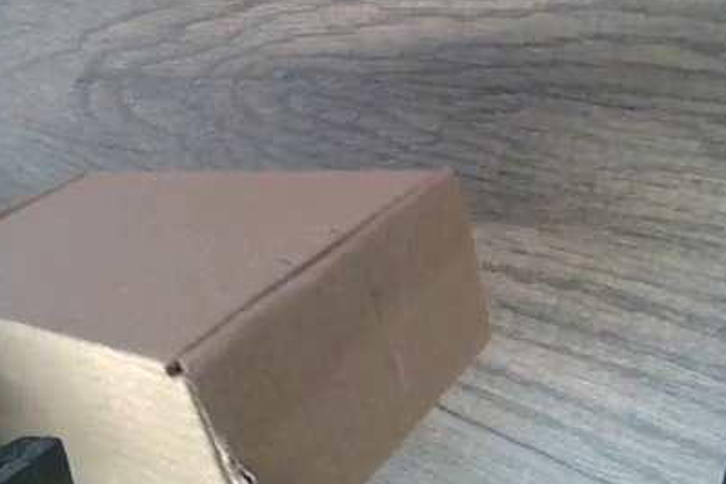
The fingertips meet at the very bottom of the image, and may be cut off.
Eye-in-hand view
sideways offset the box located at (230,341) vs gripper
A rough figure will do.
Left: 3 centimetres.
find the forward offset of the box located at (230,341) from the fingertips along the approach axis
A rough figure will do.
About 3 centimetres.
